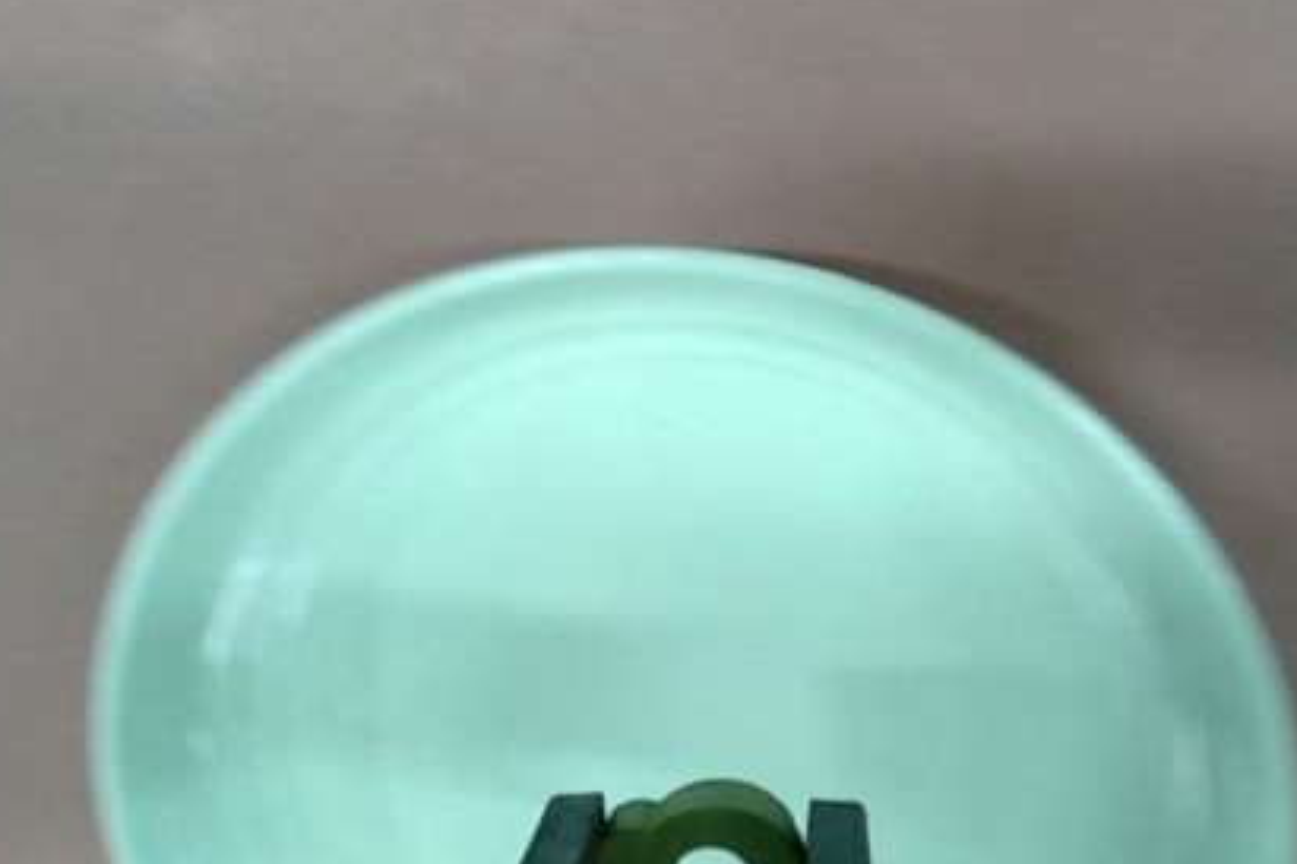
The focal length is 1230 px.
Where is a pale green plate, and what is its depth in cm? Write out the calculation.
Pixel: (624, 523)
Opposite edges: (108, 607), (1265, 650)
Size in the image = √((1265 - 108)² + (650 - 607)²) = 1158 px
Real size ≈ 18.2 cm
Distance from the camera = focal length × real size / size in the image = 1230 × 18.2 / 1158 = 19.3 cm
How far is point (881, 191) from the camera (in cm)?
19.6
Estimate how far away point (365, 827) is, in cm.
23.5
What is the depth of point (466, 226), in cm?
20.4
